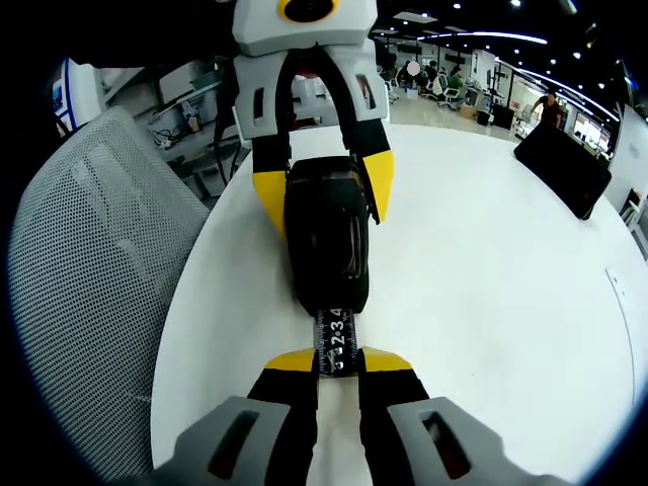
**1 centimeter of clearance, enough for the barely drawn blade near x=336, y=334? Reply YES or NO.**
NO

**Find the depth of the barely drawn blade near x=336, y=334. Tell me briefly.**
It's 12.1 centimeters away.

